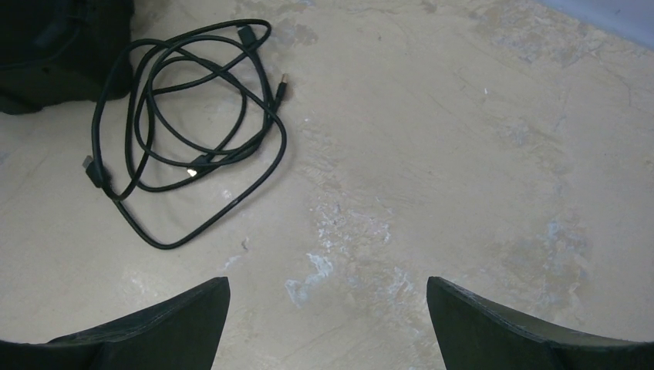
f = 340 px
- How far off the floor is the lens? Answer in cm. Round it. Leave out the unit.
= 37
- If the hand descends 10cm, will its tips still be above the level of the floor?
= Yes.
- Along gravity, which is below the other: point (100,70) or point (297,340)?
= point (297,340)
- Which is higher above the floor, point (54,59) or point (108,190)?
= point (54,59)
